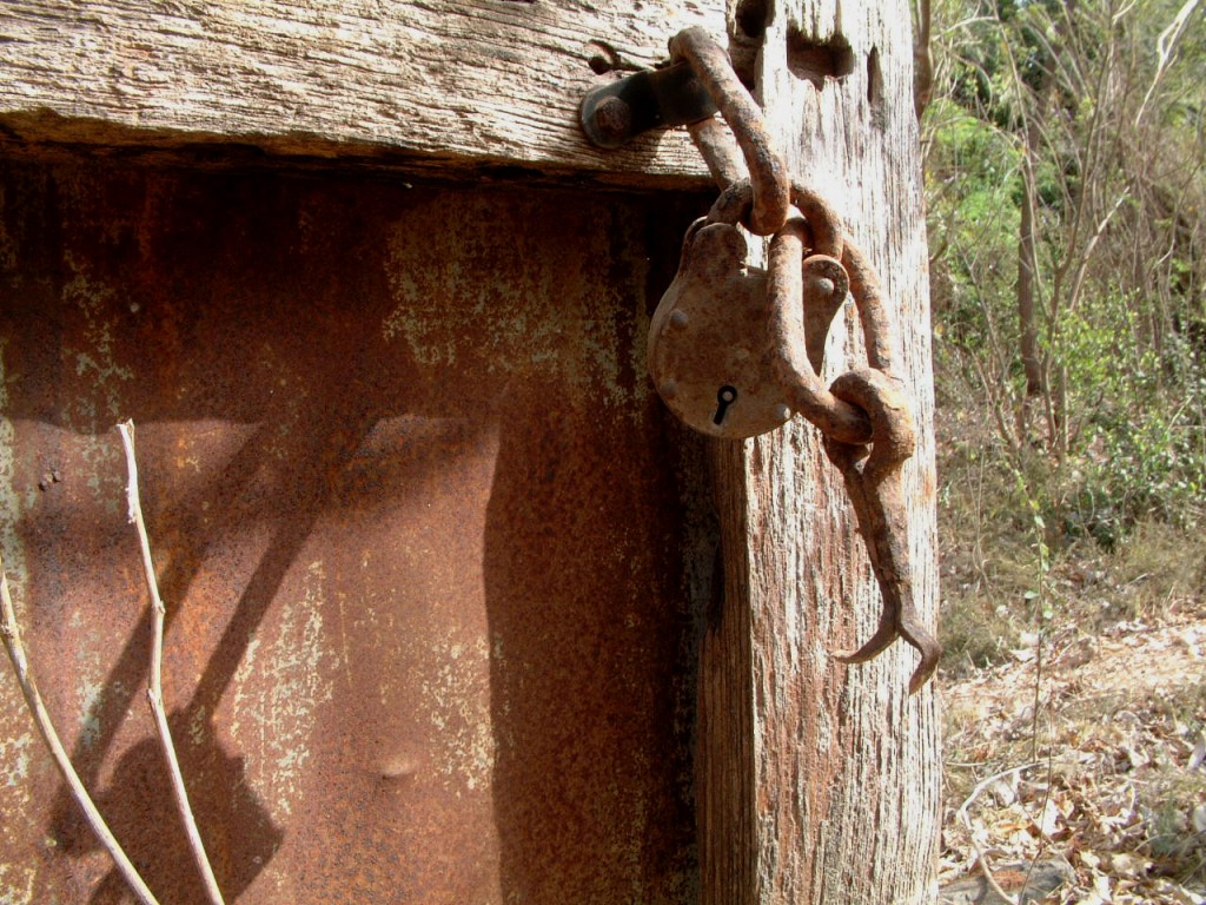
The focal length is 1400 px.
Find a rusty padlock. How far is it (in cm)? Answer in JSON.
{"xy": [716, 338], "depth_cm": 46.4}
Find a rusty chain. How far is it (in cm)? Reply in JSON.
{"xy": [795, 356], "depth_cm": 40.3}
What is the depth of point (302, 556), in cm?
50.3
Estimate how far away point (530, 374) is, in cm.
54.7
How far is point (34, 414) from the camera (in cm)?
45.9
